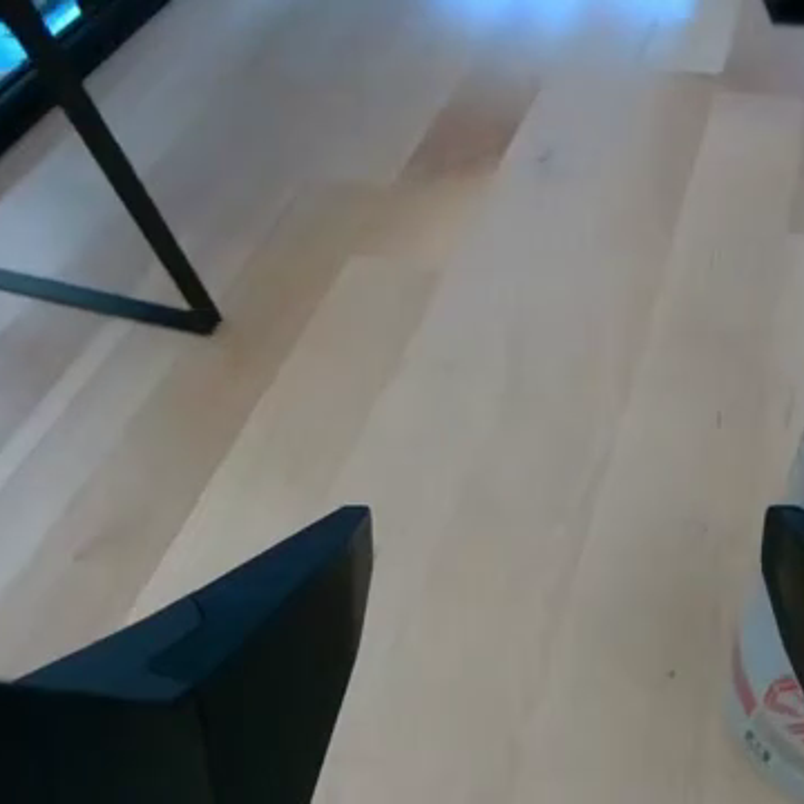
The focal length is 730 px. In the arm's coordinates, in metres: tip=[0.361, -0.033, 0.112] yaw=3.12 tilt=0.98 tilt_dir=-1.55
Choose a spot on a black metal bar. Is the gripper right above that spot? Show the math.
Black metal bar: pixel (79, 298)
Going straight down, the gripper lands at: (569, 725)
Offset right in the image ≈ -0.213 m
Offset up in the image ≈ 0.186 m
Image right, in the arm's axes = (cos(yaw), sin(yaw)) = (cos(3.12), sin(3.12)) = (-1.000, 0.022)
Image up, in the arm's axes = (-sin(yaw), cos(yaw)) = (-0.022, -1.000)
Move = offset right · image right + offset up · image up = -0.213 · (-1.000, 0.022) + 0.186 · (-0.022, -1.000) = (0.209, -0.191) m
Target = tip + move = (0.361, -0.033) + (0.209, -0.191) = (0.570, -0.224) m
Length of the move = √(0.209² + (-0.191)²) = 0.283 m
Lined up (within 0.02 m)? 0.283 ≥ 0.02, so no
